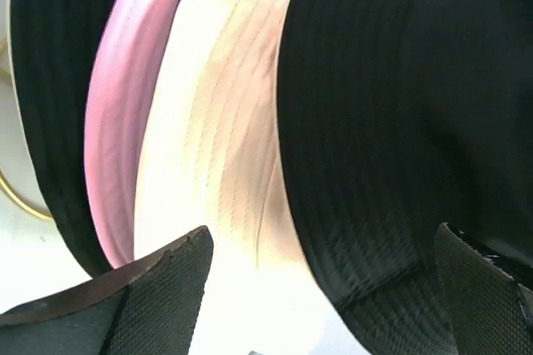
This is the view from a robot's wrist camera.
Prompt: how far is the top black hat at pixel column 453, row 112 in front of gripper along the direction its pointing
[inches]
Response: 1.8 in along the approach axis.

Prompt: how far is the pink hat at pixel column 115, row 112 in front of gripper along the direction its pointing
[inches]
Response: 1.5 in along the approach axis.

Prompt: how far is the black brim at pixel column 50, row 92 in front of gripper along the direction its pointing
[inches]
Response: 1.9 in along the approach axis.

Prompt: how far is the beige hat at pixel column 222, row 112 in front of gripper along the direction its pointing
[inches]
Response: 2.0 in along the approach axis.

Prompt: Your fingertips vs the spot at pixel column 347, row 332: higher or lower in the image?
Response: In the image, the fingertips appear higher than the spot at pixel column 347, row 332.

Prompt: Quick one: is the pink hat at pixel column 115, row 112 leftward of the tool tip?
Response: Yes

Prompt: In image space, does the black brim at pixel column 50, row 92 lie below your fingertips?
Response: No.

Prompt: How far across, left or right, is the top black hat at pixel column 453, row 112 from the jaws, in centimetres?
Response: Something like 5.6 cm to the right.

